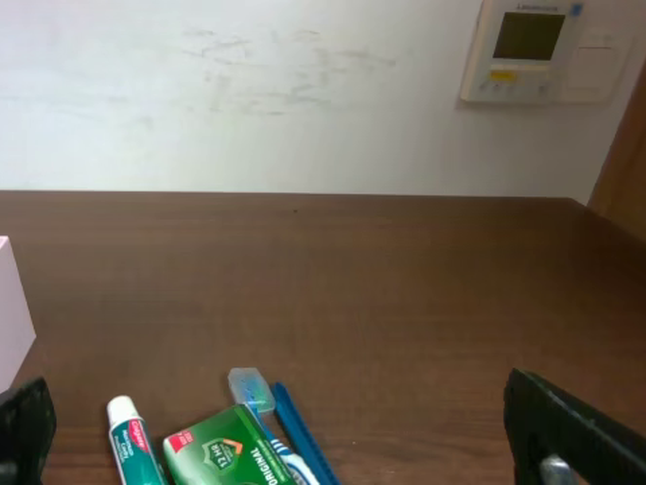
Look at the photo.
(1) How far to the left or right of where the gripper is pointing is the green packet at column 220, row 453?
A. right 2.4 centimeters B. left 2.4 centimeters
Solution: B.
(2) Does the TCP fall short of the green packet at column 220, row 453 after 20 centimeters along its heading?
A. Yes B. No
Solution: B.
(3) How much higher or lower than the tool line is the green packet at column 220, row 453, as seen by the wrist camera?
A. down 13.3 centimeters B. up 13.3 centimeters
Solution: A.
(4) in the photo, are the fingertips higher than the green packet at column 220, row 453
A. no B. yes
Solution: B.
